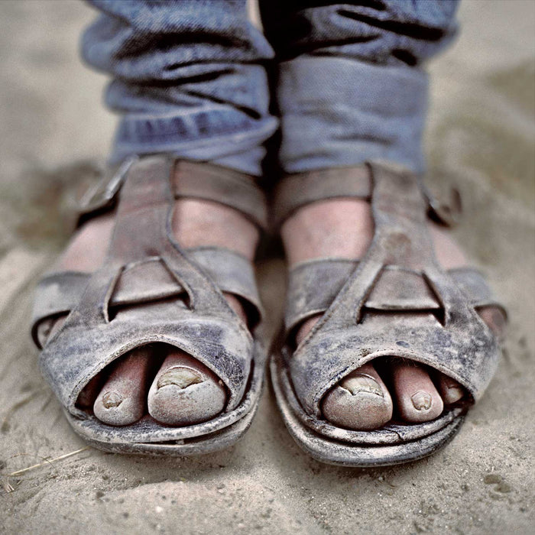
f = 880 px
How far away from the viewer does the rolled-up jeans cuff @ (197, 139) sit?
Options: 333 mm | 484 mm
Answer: 484 mm
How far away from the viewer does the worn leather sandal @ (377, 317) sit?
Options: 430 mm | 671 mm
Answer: 430 mm
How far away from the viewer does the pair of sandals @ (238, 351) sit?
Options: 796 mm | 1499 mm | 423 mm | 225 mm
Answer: 423 mm
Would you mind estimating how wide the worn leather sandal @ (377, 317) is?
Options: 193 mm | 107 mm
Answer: 107 mm
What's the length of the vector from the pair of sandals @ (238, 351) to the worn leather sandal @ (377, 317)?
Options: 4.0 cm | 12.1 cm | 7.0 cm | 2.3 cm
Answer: 7.0 cm
